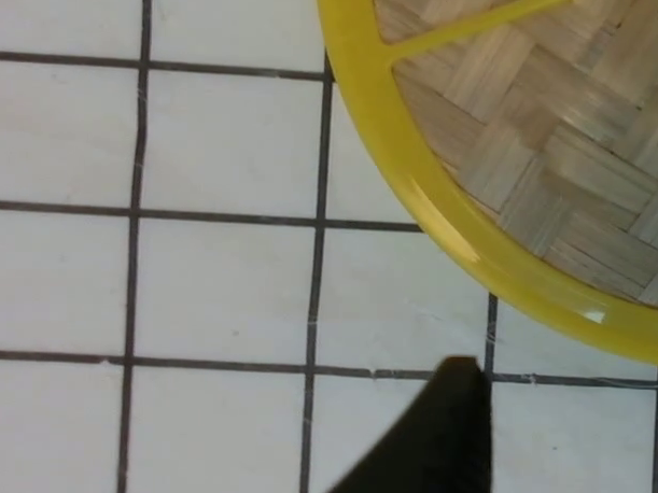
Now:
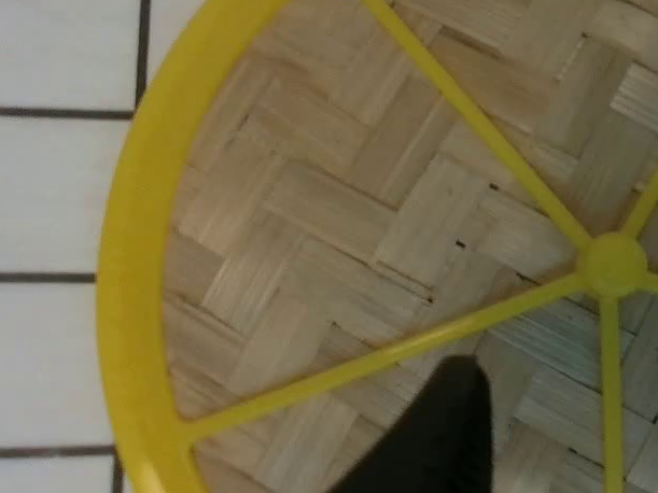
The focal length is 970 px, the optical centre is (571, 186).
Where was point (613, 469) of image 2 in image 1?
out of view
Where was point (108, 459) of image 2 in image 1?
[319, 82]
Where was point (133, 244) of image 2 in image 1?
out of view
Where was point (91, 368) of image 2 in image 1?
[305, 5]
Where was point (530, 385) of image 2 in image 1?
out of view
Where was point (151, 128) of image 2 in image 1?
out of view
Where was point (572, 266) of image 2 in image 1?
out of view
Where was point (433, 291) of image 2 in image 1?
out of view
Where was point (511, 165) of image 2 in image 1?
out of view
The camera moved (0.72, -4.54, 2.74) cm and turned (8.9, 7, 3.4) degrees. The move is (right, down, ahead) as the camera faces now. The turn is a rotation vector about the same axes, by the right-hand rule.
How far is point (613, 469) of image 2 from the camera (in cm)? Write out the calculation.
Match in image 1: out of view, so can't triangulate
Depth by eye ≈ 21.3 cm
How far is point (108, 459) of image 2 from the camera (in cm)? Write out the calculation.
Match in image 1: (319, 82)
Lens distortion: small
Corrected for the turn = (319, 82) rotated by (-8.9, -7, -3.4) degrees = (187, 251)
Parallax in y = 251 − 459 = -208 px
Pixels from centre = 251 − 186 = 65 px
Depth = (focal length × move down − pixels from centre × move ahead) ÷ parallax = (970 × (-4.54) − 65 × 2.74) ÷ (-208) = (-4403.8 − 178.1) ÷ (-208) = -4581.9 ÷ (-208) = 22.0 cm
